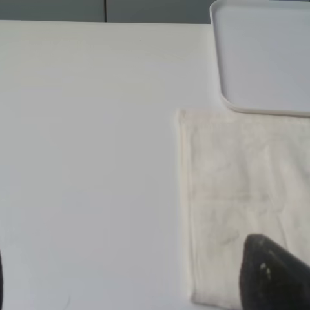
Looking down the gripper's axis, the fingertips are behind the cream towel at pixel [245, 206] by 26.5 centimetres.
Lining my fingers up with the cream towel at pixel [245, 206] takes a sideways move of 14.7 centimetres to the right.
